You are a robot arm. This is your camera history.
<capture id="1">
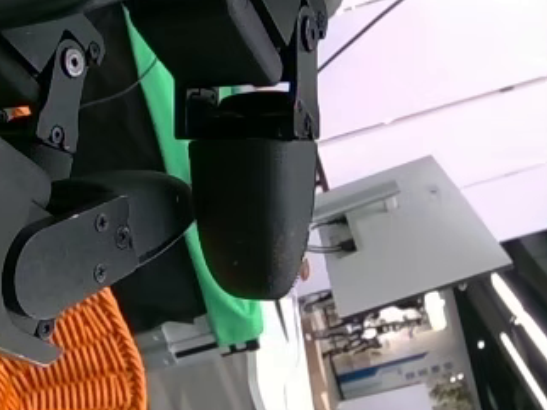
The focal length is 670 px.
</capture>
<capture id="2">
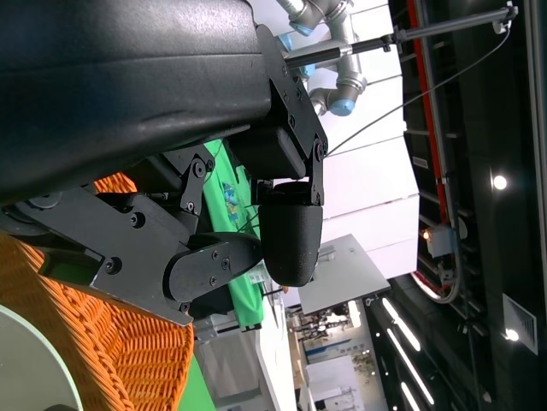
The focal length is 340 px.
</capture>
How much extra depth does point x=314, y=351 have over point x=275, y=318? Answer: 2.87 meters
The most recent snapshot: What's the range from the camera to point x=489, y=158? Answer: 2.95 meters
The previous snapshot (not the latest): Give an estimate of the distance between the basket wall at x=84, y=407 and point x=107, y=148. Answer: 0.47 meters
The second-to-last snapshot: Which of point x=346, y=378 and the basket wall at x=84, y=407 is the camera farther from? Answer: point x=346, y=378
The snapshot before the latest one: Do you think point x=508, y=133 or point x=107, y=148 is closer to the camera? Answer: point x=107, y=148
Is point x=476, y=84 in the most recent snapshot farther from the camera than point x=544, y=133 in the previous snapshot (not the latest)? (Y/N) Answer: Y
